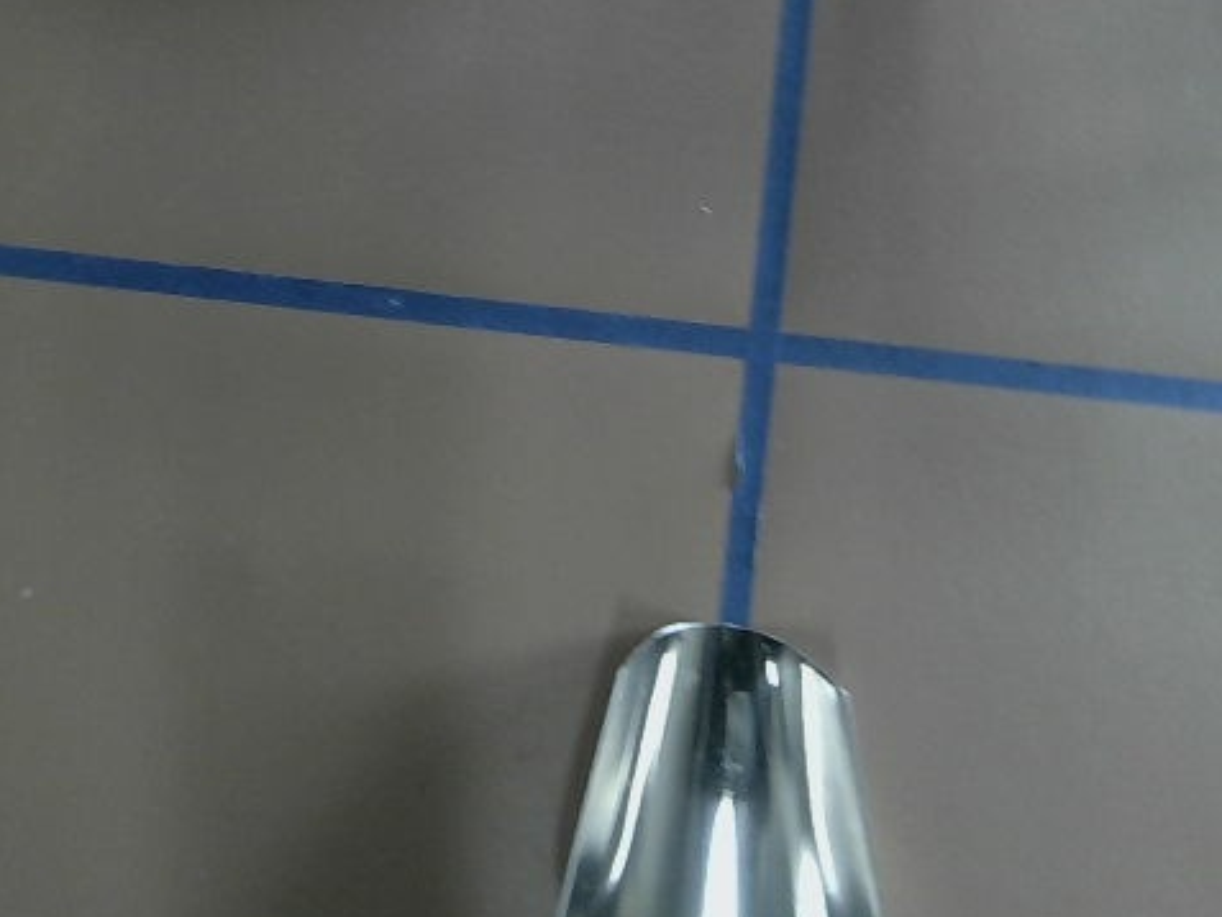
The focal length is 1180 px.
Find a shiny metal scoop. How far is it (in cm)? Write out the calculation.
Location: (718, 910)
Edges: (577, 828), (864, 828)
Span in the image = 864 - 577 = 287 px
Physical span ≈ 8.6 cm
Distance = focal length * physical span / span in the image = 1180 * 8.6 / 287 = 35.4 cm
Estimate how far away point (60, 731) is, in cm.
37.4
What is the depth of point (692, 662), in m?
0.363
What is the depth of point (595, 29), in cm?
38.0
